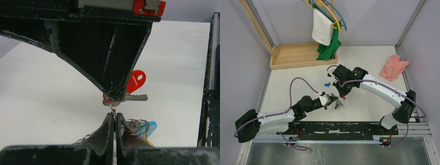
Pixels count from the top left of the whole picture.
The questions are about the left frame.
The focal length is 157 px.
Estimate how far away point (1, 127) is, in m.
0.378
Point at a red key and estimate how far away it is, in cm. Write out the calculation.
Location: (136, 82)
Endpoints: (130, 93), (141, 70)
Span in the image = sqrt((141 - 130)^2 + (93 - 70)^2) = 25 px
True span ≈ 2.6 cm
Depth = focal length * true span / span in the image = 157 * 2.6 / 25 = 16.3 cm
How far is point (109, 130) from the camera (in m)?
0.098
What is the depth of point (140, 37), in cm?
10.6
